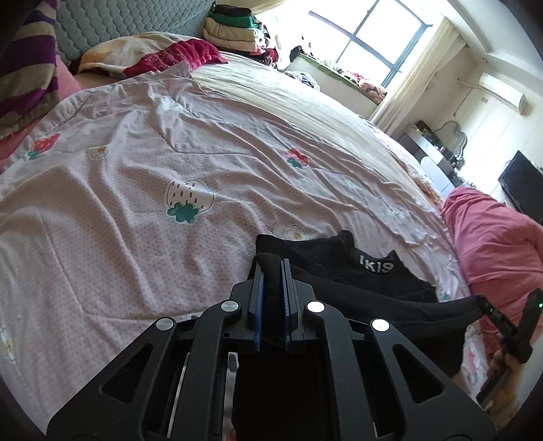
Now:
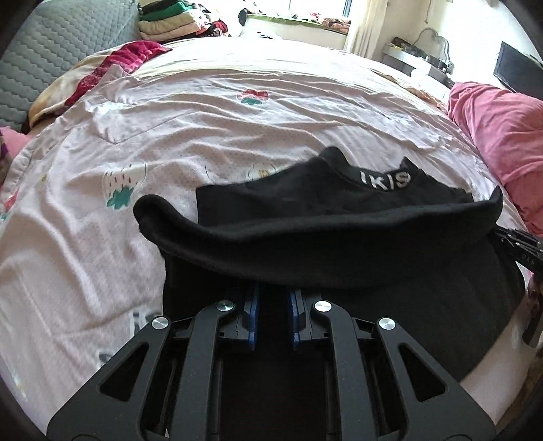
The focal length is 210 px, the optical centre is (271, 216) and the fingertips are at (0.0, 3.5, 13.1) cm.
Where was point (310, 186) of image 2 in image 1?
[329, 258]
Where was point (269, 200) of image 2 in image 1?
[308, 261]
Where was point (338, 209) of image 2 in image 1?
[343, 280]
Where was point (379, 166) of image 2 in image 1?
[373, 252]
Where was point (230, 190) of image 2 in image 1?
[285, 247]
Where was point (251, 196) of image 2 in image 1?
[298, 255]
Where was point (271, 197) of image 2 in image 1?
[309, 260]
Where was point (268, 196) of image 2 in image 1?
[307, 259]
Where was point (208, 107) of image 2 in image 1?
[262, 155]
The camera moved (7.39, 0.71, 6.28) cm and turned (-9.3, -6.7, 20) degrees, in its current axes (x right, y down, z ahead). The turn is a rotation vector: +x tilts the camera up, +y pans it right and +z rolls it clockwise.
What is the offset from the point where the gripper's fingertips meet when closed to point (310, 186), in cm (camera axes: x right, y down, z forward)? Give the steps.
Match in image 1: (329, 258)
Lens distortion: small
Without the rotation = (329, 258) rotated by (9.3, 6.7, -20) degrees = (361, 198)
Shift in x = 361 - 310 = 51 px
Pixels from centre = 361 - 271 = 90 px
Depth = (focal length · move right - pixels from centre · move ahead) / shift = (210 · 7.39 - 90 · 6.28) / 51 = (1551.9 - 565.2) / 51 = 986.7 / 51 = 19.3 cm
Right of the camera = (x - centre x) · depth / focal length = (310 - 271) · 19.3 / 210 = 3.6 cm
Down from the camera = (y - centre y) · depth / focal length = (186 - 216) · 19.3 / 210 = -2.8 cm
From the fingertips = (right, down, depth) - fingertips = (3.6, -2.8, 19.3) - (0.0, 3.5, 13.1) = (3.6, -6.3, 6.2) cm
If I closed now, would that point be between the fingertips? no
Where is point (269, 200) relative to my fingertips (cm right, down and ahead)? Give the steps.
Match in image 1: (308, 261)
Lens distortion: small
Without the rotation = (308, 261) rotated by (9.3, 6.7, -20) degrees = (340, 208)
Shift in x = 340 - 269 = 71 px
Pixels from centre = 340 - 271 = 69 px
Depth = (focal length · move right - pixels from centre · move ahead) / shift = (210 · 7.39 - 69 · 6.28) / 71 = (1551.9 - 433.32) / 71 = 1118.58 / 71 = 15.8 cm
Right of the camera = (x - centre x) · depth / focal length = (269 - 271) · 15.8 / 210 = -0.2 cm
Down from the camera = (y - centre y) · depth / focal length = (200 - 216) · 15.8 / 210 = -1.2 cm
From the fingertips = (right, down, depth) - fingertips = (-0.2, -1.2, 15.8) - (0.0, 3.5, 13.1) = (-0.2, -4.7, 2.7) cm
If I closed now, would that point be between the fingertips? no
